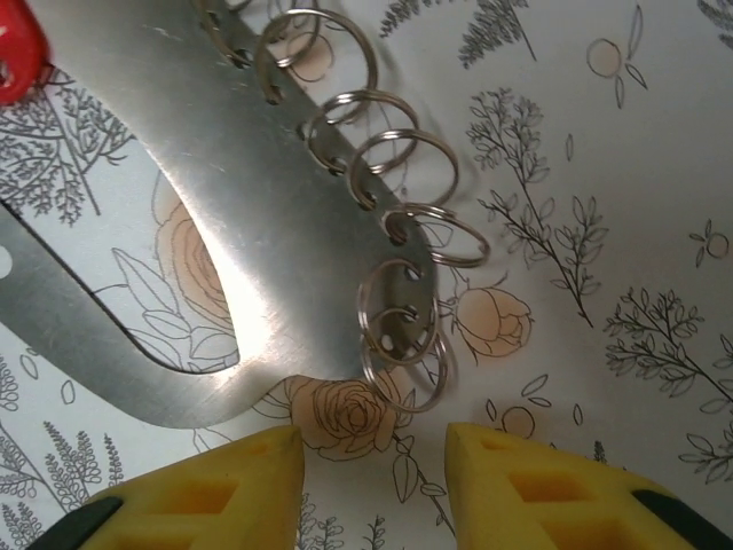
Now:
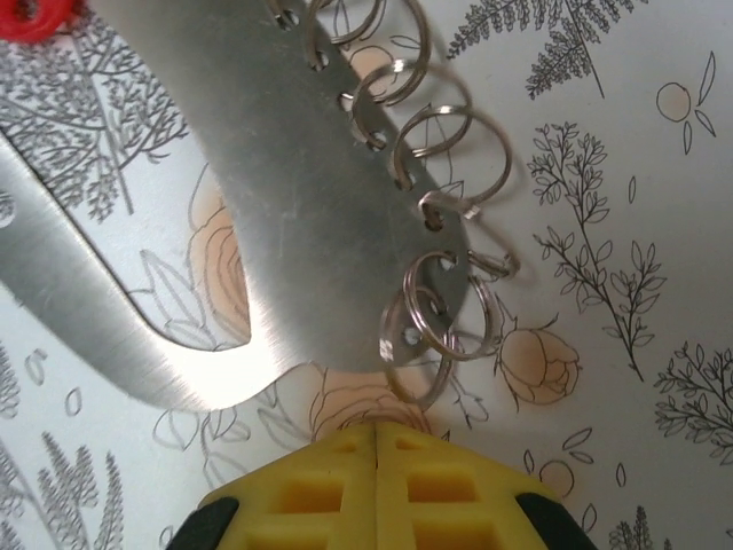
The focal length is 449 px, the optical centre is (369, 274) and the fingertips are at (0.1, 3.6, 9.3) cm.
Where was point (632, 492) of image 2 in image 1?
[589, 429]
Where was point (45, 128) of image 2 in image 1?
[7, 142]
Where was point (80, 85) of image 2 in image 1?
[34, 97]
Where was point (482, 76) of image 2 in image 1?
[417, 51]
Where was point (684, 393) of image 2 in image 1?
[632, 335]
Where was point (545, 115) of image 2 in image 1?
[480, 83]
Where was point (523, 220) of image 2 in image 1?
[467, 186]
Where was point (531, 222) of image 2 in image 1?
[475, 188]
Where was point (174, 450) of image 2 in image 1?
[164, 428]
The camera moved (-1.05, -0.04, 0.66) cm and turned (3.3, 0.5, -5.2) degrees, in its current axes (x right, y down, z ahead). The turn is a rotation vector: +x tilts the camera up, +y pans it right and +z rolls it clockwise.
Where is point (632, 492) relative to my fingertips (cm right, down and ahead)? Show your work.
Same point in image 1: (589, 429)
Lens distortion: small
Without the rotation = (589, 429) rotated by (-3.3, -0.5, 5.2) degrees = (573, 478)
Parallax in x = 573 - 632 = -59 px
Pixels from centre = 573 - 369 = 204 px
Depth = (focal length * move right - pixels from centre * move ahead) / parallax = (449 * (-1.05) - 204 * 0.66) / (-59) = (-471.45 - 134.64) / (-59) = -606.09 / (-59) = 10.3 cm
Right of the camera = (x - centre x) * depth / focal length = (632 - 369) * 10.3 / 449 = 6.0 cm
Down from the camera = (y - centre y) * depth / focal length = (492 - 274) * 10.3 / 449 = 5.0 cm
Offset = (right, down, depth) - fingertips = (6.0, 5.0, 10.3) - (0.1, 3.6, 9.3) = (5.9, 1.4, 1.0) cm
Between the fingers? no
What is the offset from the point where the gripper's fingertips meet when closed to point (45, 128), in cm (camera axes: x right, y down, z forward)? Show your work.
Same point in image 1: (7, 142)
Lens distortion: small
Without the rotation = (7, 142) rotated by (-3.3, -0.5, 5.2) degrees = (19, 137)
Parallax in x = 19 - 45 = -26 px
Pixels from centre = 19 - 369 = -350 px
Depth = (focal length * move right - pixels from centre * move ahead) / parallax = (449 * (-1.05) - (-350) * 0.66) / (-26) = (-471.45 - (-231)) / (-26) = -240.45 / (-26) = 9.2 cm
Right of the camera = (x - centre x) * depth / focal length = (45 - 369) * 9.2 / 449 = -6.6 cm
Down from the camera = (y - centre y) * depth / focal length = (128 - 274) * 9.2 / 449 = -3.0 cm
Offset = (right, down, depth) - fingertips = (-6.6, -3.0, 9.2) - (0.1, 3.6, 9.3) = (-6.7, -6.6, -0.1) cm
Between the fingers? no
